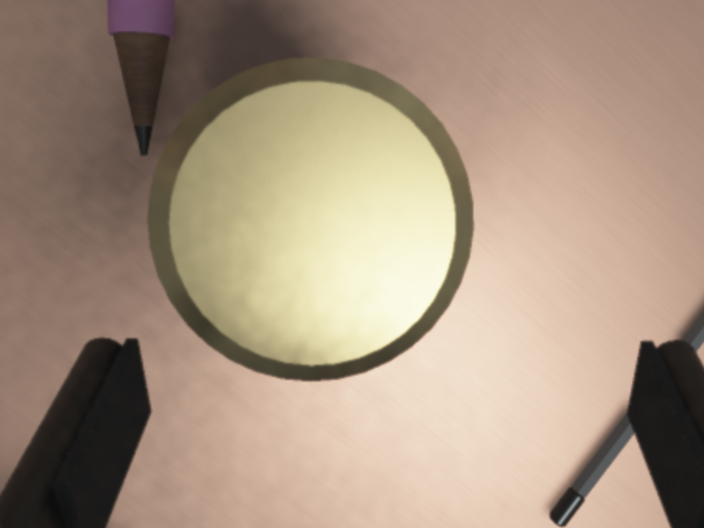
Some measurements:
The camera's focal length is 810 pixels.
When the can at (310,218) and point (458,360) are compared by camera distance, the farther is point (458,360).
Along the camera's viewing axis, point (304,77) is 13 centimetres out.
The distance between the lens and the pencil at (693,335) is 27 centimetres.
From where the picture was taken, point (640,130) is about 26 centimetres away.
From the lens, point (433,223) is about 13 centimetres away.
The depth at point (307,11) is 25 centimetres.
The real-world distance between the can at (310,218) and the pencil at (693,335) is approximately 19 centimetres.
The real-world distance between point (587,27) and point (307,11) is approximately 9 centimetres.
